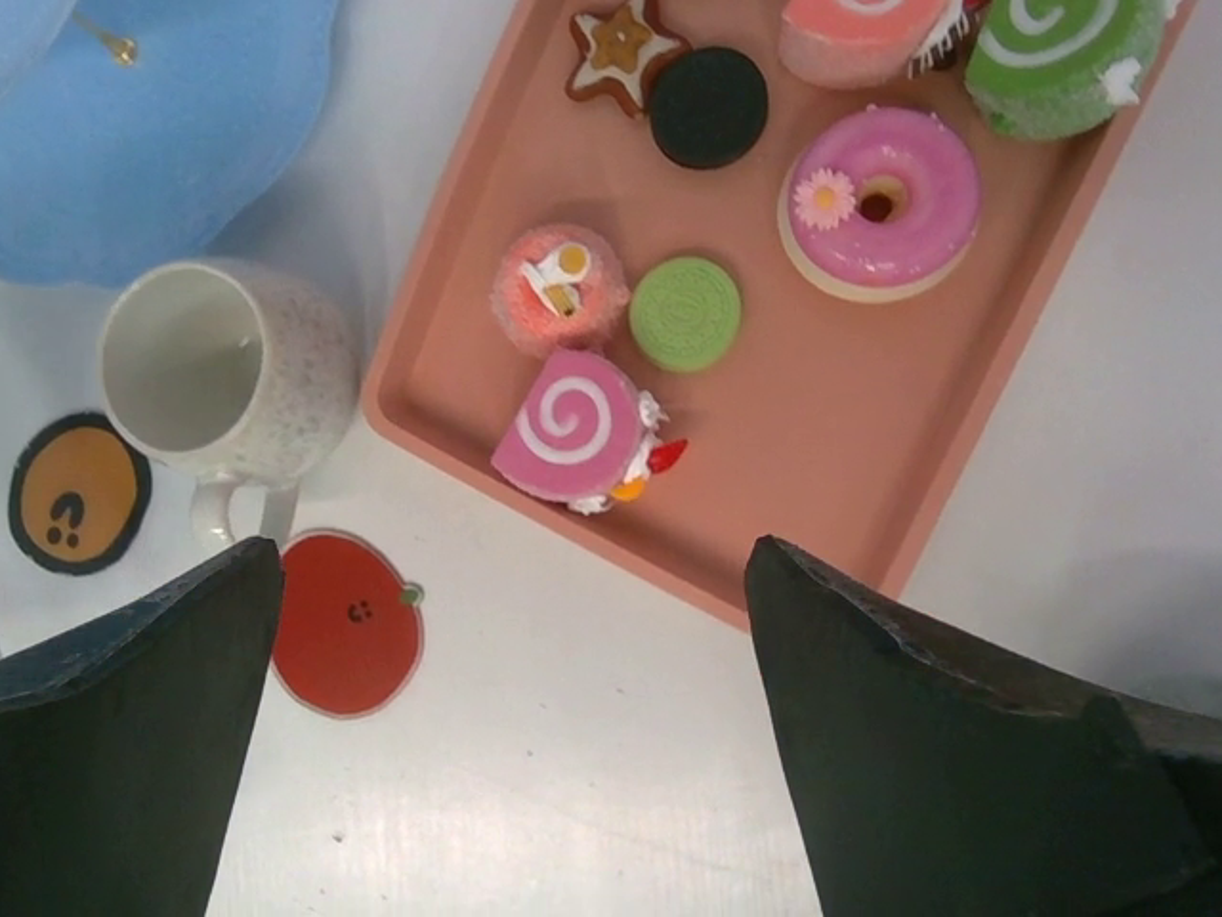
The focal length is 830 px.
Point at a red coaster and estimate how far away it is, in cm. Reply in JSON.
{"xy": [346, 621], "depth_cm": 38.7}
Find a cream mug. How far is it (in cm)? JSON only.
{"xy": [220, 373], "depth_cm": 36.2}
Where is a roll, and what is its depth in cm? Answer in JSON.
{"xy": [566, 425], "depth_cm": 31.6}
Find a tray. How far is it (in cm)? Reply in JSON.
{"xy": [776, 478], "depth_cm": 33.1}
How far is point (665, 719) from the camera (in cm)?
35.1
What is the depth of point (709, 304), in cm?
32.8
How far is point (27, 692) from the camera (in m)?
0.08
